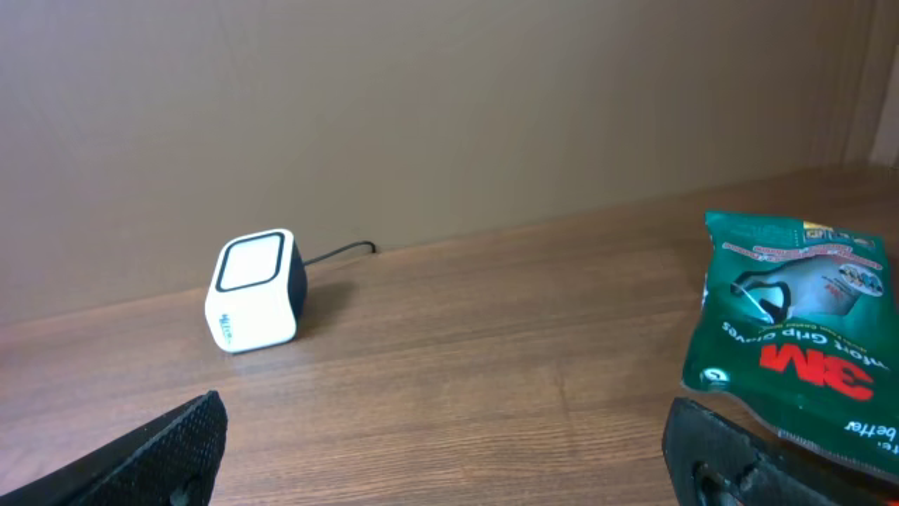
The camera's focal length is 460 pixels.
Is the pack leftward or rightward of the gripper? right
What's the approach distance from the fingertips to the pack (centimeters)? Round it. 17 cm
